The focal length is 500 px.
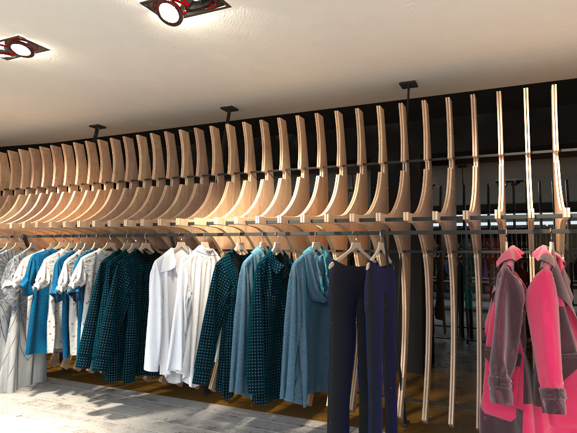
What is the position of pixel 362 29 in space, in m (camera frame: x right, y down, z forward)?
(0.50, -1.20, 3.35)

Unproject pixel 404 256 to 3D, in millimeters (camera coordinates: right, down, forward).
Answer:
(908, 379, 3917)

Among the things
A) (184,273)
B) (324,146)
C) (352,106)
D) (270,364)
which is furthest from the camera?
(352,106)

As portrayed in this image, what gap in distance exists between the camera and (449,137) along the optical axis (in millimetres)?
3917

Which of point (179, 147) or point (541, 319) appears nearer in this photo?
point (541, 319)

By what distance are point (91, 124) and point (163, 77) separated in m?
2.00

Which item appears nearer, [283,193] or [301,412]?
[301,412]

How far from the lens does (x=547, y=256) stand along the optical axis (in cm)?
282

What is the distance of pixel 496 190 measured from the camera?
19.1ft

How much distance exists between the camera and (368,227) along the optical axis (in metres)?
3.70

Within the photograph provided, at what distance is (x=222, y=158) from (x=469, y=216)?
2614 millimetres

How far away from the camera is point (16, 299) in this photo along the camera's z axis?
462 centimetres

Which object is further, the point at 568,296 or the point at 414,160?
the point at 414,160

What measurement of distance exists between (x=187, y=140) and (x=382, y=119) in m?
2.01

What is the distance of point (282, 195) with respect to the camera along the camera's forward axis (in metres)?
4.48

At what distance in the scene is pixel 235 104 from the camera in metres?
5.00

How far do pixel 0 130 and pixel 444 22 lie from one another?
5.46 meters

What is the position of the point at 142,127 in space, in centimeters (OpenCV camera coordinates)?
(-174, -95, 595)

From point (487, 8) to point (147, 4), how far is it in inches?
82.0

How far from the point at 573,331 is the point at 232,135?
3221 mm

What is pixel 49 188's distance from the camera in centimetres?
591

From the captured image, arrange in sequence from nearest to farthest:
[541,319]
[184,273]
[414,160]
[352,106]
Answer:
[541,319] → [184,273] → [414,160] → [352,106]

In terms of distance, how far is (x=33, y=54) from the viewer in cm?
373
